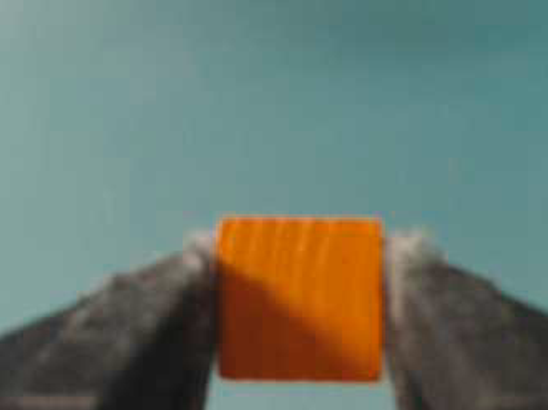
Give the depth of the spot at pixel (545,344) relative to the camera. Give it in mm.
104 mm
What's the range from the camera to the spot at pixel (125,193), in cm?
33.6 cm
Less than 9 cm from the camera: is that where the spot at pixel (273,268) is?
no
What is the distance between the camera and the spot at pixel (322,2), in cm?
33.3 cm
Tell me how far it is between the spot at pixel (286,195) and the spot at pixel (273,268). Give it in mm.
179 mm
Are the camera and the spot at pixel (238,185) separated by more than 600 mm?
no
